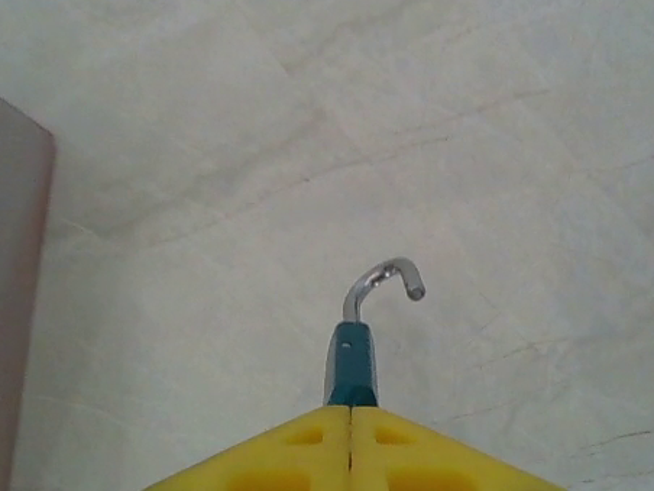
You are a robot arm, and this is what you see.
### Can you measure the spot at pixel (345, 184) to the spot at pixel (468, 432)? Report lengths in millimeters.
91 millimeters.

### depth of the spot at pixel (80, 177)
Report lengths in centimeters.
21.0 centimeters.

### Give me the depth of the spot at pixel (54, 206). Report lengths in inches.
8.2 inches.

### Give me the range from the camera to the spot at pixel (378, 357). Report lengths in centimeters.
18.8 centimeters.

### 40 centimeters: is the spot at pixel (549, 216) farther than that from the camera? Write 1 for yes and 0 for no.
0

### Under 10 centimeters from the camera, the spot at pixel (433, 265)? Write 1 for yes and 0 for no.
0

